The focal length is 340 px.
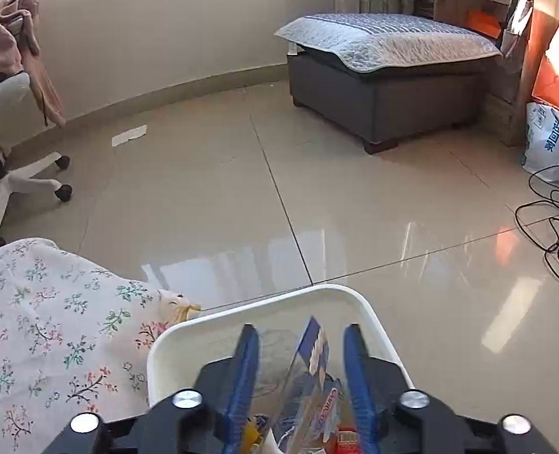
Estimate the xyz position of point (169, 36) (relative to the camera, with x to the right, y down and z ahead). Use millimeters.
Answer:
(-556, -946, 1447)

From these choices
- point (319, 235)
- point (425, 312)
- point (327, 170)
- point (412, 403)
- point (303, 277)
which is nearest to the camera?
point (412, 403)

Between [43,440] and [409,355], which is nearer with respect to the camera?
[43,440]

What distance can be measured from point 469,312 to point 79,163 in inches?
58.98

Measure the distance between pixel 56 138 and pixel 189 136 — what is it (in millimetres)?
954

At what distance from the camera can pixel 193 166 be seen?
109.9 centimetres

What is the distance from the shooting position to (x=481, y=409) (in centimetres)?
42.8

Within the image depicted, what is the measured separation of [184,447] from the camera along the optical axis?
6.4cm

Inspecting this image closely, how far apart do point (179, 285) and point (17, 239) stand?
2.470ft

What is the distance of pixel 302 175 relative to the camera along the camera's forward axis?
975 millimetres

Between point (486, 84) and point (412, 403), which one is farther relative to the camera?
point (486, 84)

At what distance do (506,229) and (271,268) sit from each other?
1.932 feet

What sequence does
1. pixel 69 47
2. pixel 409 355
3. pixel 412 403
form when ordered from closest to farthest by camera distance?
pixel 412 403, pixel 409 355, pixel 69 47

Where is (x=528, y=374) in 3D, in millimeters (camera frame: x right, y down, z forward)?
(442, 258, 449)

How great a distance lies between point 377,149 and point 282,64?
0.924 meters

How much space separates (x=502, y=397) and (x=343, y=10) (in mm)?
1532

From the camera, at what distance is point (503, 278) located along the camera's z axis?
617 millimetres

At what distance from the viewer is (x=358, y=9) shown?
4.216 feet

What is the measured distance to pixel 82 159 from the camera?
1326 millimetres

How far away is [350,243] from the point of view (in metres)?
0.753

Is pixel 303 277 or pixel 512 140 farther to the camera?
pixel 512 140

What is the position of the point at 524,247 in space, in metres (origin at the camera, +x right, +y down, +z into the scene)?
(0.585, 0.038, 0.670)

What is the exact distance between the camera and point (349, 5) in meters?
1.277
